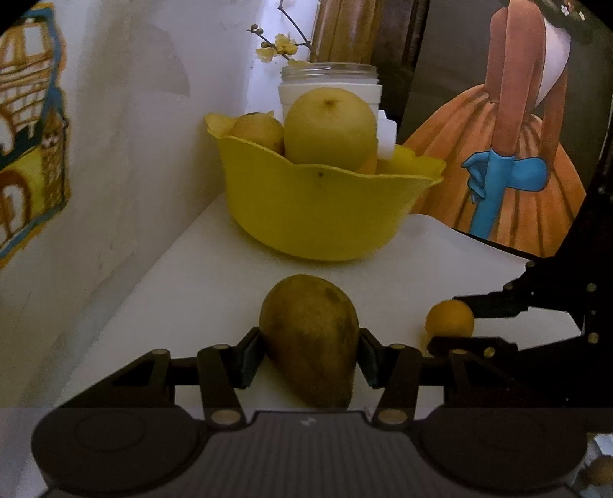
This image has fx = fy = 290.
| nearer item, the spot at (236, 107) vs the spot at (266, 364) | spot at (266, 364) |
| the spot at (189, 223) distance from lens (cm) | 24.9 |
| the spot at (384, 310) camera range (cm) | 21.3 |
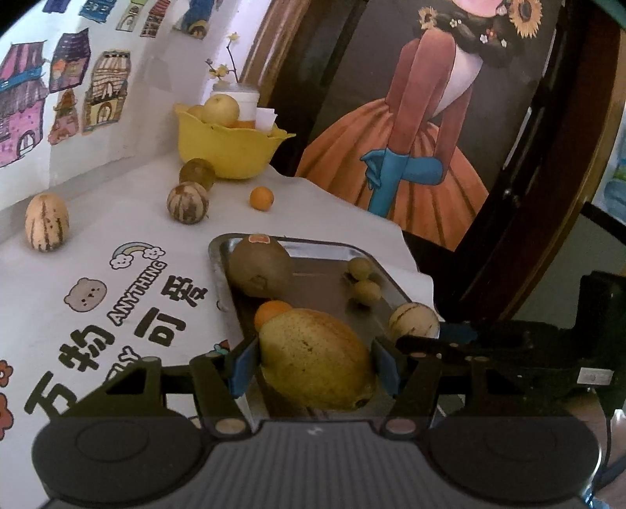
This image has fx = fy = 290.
| nearer item, the spot at (423, 91) vs the spot at (320, 320) | spot at (320, 320) |
| the spot at (397, 372) distance from lens (cm) | 10.4 |
| the spot at (391, 311) camera range (cm) | 30.7 |
